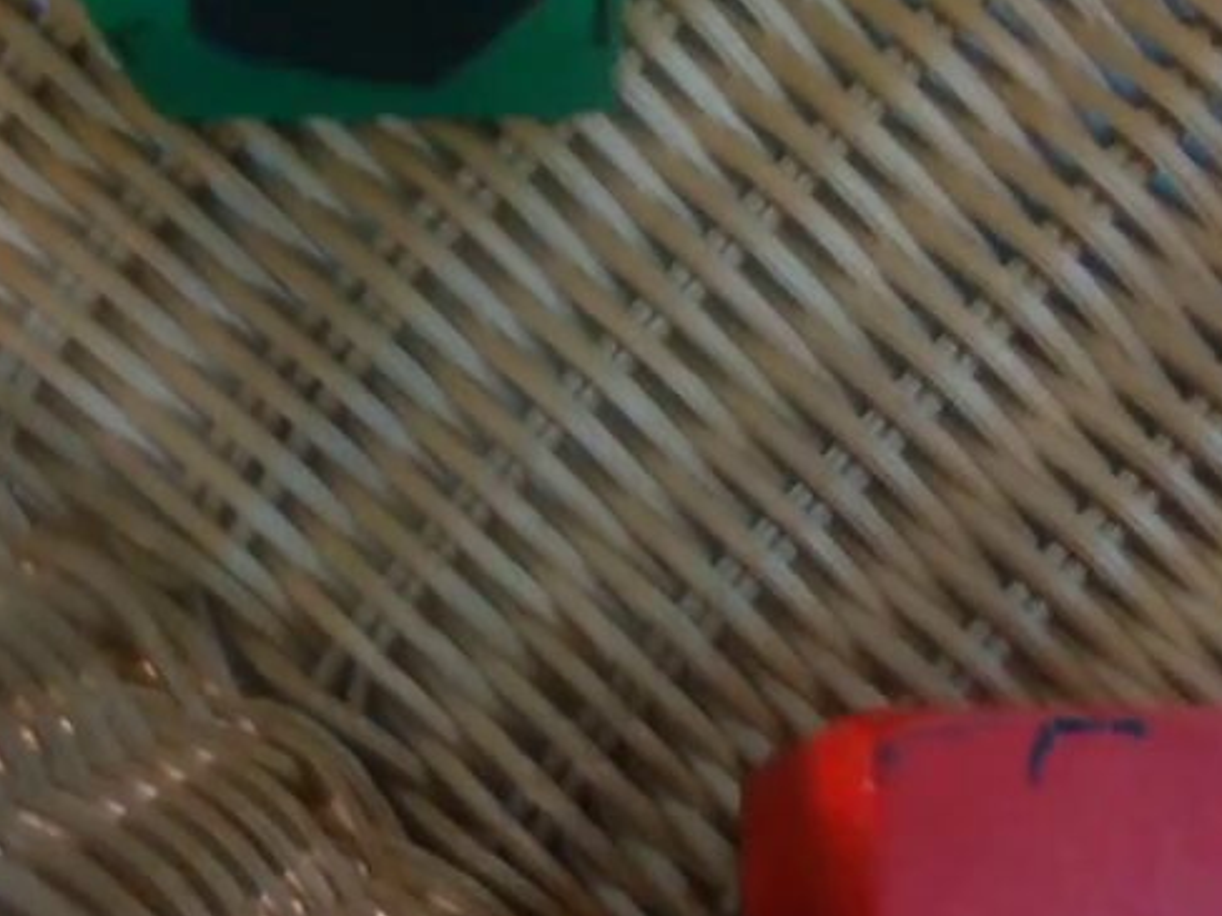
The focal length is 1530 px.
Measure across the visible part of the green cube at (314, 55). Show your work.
Physical size ≈ 5.0 cm
Edge pixels: (119, 55), (616, 55)
Size in pixels = 616 - 119 = 497 px
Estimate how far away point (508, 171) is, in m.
0.166
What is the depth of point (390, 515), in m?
0.164
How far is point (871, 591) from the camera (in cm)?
16.0
